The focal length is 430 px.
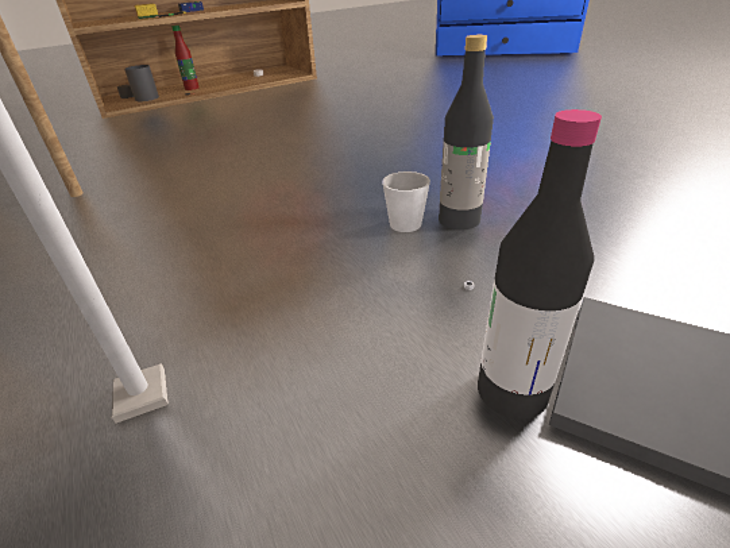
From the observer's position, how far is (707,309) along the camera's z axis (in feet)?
1.924

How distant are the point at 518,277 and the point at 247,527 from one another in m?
0.324

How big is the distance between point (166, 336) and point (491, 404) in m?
0.431

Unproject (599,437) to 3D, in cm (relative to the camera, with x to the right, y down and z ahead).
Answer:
(22.8, 16.0, 42.9)

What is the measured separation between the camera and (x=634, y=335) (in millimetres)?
524

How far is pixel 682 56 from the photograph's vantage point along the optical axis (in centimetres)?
181.3

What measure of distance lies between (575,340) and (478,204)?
12.52 inches

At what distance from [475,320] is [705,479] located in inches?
10.79

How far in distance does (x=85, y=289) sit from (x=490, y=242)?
59.4 centimetres

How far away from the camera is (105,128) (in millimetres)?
1445

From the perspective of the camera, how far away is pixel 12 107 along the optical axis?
1.799 metres

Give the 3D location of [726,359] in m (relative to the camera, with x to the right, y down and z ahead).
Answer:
(0.395, 0.094, 0.489)

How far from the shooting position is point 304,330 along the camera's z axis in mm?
587

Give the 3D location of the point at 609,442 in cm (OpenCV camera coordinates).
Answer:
(23.6, 16.3, 42.6)

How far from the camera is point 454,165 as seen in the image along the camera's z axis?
2.364 ft

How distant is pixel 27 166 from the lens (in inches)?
13.14

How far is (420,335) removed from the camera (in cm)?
56.9

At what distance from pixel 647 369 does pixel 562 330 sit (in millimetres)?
170
